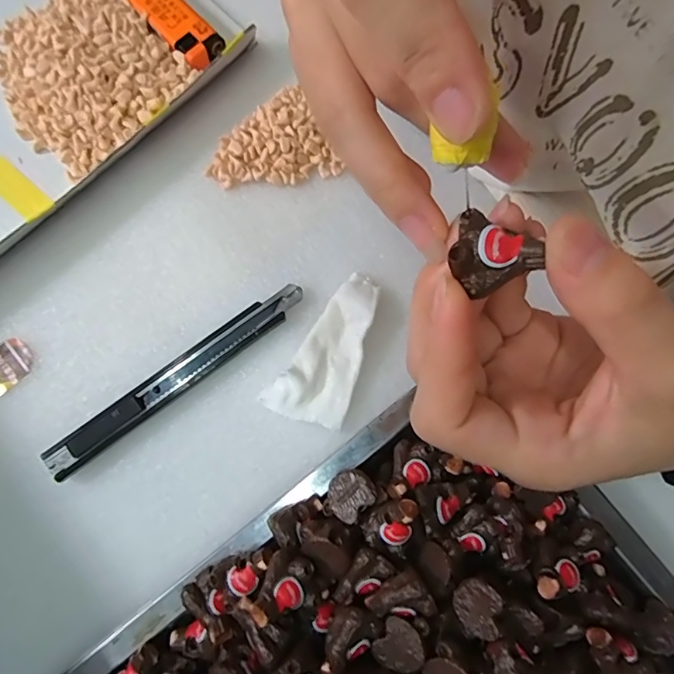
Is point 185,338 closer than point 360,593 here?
No

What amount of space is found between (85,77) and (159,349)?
0.454 ft

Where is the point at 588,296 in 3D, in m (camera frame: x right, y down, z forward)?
(0.062, -0.010, 0.123)

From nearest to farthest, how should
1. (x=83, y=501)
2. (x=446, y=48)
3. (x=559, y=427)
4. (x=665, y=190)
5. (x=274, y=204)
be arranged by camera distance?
(x=446, y=48), (x=559, y=427), (x=665, y=190), (x=83, y=501), (x=274, y=204)

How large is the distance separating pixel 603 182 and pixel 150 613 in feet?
0.810

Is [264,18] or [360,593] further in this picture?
[264,18]

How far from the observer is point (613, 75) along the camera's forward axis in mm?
171

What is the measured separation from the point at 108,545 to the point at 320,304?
0.146 m

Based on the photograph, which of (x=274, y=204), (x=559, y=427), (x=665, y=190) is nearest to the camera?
(x=559, y=427)

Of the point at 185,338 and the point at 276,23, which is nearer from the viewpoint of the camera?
the point at 185,338

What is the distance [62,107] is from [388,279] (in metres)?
0.180

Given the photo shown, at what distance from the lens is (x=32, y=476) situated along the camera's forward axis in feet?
0.751

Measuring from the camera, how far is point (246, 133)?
25.2cm

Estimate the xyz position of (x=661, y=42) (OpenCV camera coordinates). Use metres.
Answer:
(0.100, -0.091, 0.153)

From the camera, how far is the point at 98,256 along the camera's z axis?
0.810 ft

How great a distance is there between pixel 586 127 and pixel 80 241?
0.233 metres

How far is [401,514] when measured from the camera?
0.605 feet

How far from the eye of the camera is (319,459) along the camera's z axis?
23.0 centimetres

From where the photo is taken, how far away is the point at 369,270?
0.803ft

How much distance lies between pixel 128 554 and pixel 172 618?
0.038 m

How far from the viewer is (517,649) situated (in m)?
0.179

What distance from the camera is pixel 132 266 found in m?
0.246

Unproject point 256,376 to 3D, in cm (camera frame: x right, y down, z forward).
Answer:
(-3.8, 1.9, 23.6)
